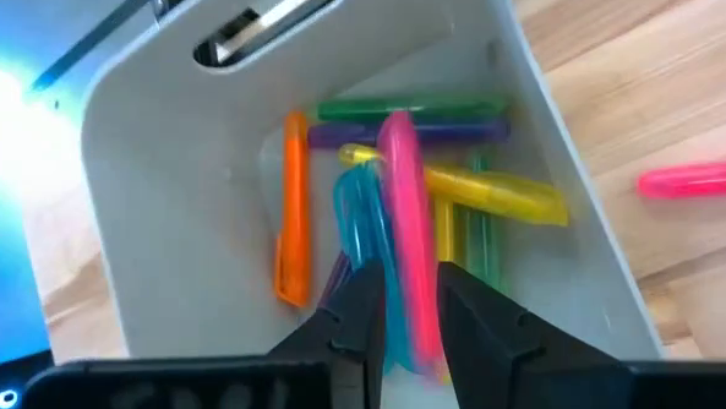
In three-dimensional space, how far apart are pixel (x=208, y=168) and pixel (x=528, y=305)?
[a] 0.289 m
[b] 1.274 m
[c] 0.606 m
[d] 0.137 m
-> [d]
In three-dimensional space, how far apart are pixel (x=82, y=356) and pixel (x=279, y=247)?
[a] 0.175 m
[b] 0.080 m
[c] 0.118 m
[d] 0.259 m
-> [a]
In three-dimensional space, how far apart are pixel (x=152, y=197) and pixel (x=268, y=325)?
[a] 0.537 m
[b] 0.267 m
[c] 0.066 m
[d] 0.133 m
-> [c]
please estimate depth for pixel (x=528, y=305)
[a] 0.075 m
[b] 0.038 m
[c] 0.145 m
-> [c]
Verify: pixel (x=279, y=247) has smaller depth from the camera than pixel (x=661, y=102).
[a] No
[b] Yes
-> [a]
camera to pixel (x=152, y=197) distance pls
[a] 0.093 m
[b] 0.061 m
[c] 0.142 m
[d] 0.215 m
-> [c]
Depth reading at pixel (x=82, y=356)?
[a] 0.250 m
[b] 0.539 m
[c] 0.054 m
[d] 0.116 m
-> [a]
